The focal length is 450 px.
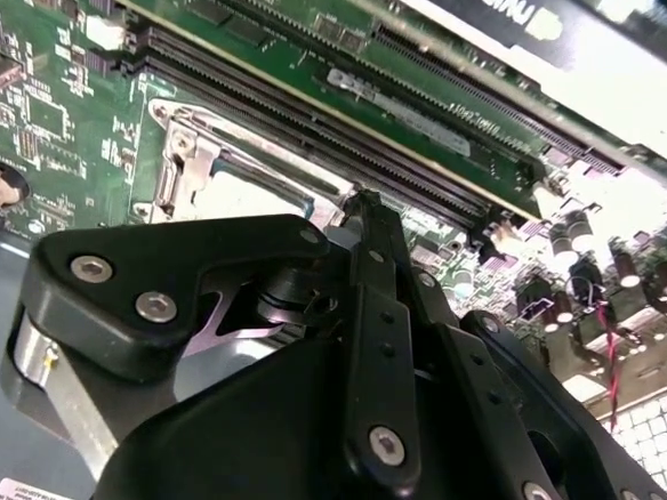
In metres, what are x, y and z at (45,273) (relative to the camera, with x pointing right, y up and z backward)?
(-0.045, -0.004, -0.070)

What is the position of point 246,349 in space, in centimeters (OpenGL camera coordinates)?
(-5.2, -6.0, -27.0)

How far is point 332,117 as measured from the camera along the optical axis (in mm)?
155

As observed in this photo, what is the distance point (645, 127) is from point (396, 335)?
56 millimetres

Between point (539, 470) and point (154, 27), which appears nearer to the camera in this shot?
point (539, 470)

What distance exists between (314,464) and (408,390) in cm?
2.0

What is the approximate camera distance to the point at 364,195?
0.17 meters

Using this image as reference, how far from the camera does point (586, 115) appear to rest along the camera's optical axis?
0.07 metres

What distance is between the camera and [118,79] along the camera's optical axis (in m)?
0.17

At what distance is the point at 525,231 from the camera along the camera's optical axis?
153 millimetres

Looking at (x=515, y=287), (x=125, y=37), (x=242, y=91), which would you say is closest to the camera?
(x=125, y=37)

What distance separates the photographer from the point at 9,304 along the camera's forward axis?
8.84 inches

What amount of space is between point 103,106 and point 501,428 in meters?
0.18

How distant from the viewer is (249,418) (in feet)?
0.22

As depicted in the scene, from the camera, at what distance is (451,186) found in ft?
0.53

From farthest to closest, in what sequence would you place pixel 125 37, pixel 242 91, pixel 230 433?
1. pixel 242 91
2. pixel 125 37
3. pixel 230 433

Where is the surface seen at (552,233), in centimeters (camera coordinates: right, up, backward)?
(8.4, 0.6, -17.3)

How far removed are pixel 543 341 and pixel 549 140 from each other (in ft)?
0.35

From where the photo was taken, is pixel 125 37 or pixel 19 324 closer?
pixel 19 324

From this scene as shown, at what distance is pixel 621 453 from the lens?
0.300 ft

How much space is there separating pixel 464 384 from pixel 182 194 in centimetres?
14.6

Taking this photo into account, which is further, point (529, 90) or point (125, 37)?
point (125, 37)

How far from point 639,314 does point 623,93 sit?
133 millimetres
